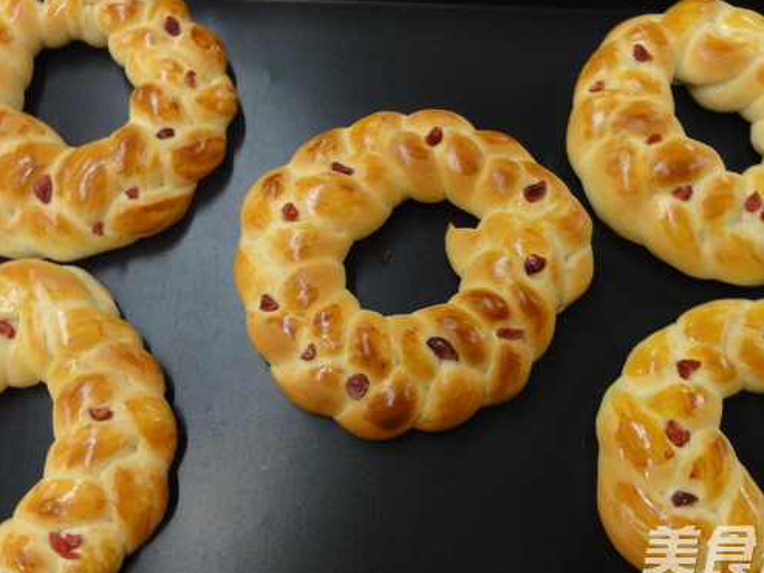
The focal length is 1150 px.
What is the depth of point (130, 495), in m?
0.39
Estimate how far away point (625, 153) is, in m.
0.44
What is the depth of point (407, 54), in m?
0.49
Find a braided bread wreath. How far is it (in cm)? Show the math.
Position in the image: (427, 339)
Edge pixels: (248, 317), (588, 221)
Size in pixels = sqrt((588 - 248)^2 + (317 - 221)^2) = 353 px
Real size ≈ 13.0 cm
Distance from the camera = focal length * real size / size in pixels = 1150 * 13.0 / 353 = 42.4 cm
